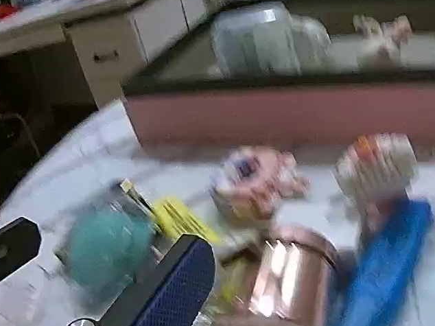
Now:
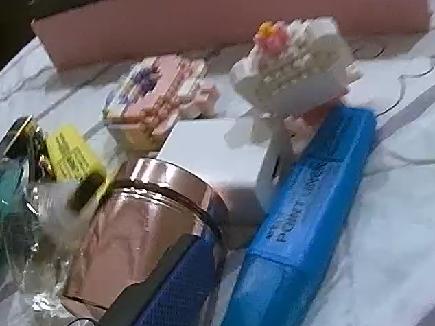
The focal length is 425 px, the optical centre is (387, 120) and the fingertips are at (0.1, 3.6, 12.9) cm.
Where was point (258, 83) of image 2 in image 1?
[356, 181]
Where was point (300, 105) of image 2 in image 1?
[379, 196]
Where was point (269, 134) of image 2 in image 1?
[358, 216]
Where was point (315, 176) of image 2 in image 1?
[391, 244]
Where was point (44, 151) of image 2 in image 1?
[151, 211]
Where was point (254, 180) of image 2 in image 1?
[353, 245]
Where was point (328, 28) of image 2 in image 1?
[405, 144]
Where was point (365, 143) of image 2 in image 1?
[424, 223]
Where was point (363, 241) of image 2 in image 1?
[425, 288]
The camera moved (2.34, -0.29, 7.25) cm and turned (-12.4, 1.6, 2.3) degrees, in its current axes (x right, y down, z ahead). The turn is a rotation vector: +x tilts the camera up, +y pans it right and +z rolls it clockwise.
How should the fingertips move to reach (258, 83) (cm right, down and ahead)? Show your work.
Same point in image 1: (356, 181)
Lens distortion: small
With the camera's turn undone = (356, 181) rotated by (12.4, -1.6, -2.3) degrees = (345, 90)
Shift in x = 345 - 258 = 87 px
Pixels from centre = 345 - 387 = -42 px
Depth = (focal length * move right - pixels from centre * move ahead) / shift = (425 * 2.34 - (-42) * 7.25) / 87 = (994.5 - (-304.5)) / 87 = 1299 / 87 = 14.9 cm
Right of the camera: about -4.7 cm
Down from the camera: about -1.4 cm
Offset = (right, down, depth) - fingertips = (-4.7, -1.4, 14.9) - (0.1, 3.6, 12.9) = (-4.8, -5.0, 2.0) cm
Would closing now pinch that exact spot? no
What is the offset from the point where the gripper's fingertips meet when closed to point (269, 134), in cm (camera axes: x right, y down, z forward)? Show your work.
Same point in image 1: (358, 216)
Lens distortion: small
With the camera's turn undone = (358, 216) rotated by (12.4, -1.6, -2.3) degrees = (349, 124)
Shift in x = 349 - 269 = 80 px
Pixels from centre = 349 - 387 = -38 px
Depth = (focal length * move right - pixels from centre * move ahead) / shift = (425 * 2.34 - (-38) * 7.25) / 80 = (994.5 - (-275.5)) / 80 = 1270 / 80 = 15.9 cm
Right of the camera = (x - centre x) * depth / focal length = (269 - 387) * 15.9 / 425 = -4.4 cm
Down from the camera = (y - centre y) * depth / focal length = (134 - 120) * 15.9 / 425 = 0.5 cm
Offset = (right, down, depth) - fingertips = (-4.4, 0.5, 15.9) - (0.1, 3.6, 12.9) = (-4.5, -3.1, 3.0) cm
Would closing now pinch that exact spot? no
